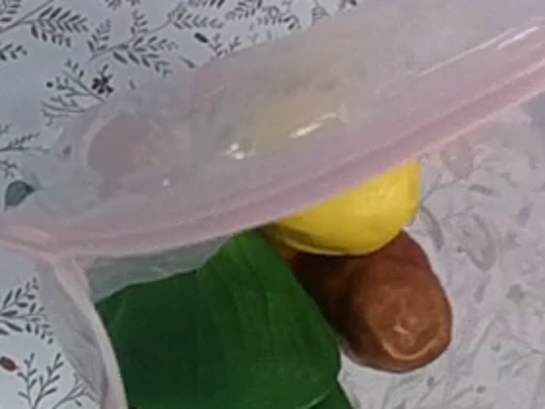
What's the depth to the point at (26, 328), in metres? 0.321
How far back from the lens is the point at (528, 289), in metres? 0.495
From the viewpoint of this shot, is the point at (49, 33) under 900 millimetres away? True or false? True.
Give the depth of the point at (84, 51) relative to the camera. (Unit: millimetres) 398
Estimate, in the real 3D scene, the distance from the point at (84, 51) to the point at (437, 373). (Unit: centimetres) 31.3
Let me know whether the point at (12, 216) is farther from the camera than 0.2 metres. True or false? True.
